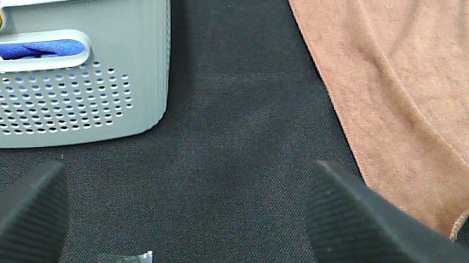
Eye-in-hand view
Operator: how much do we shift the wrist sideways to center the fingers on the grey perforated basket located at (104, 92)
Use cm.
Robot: Roughly 6.8 centimetres left.
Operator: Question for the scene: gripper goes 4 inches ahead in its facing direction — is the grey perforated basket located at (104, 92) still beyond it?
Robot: Yes.
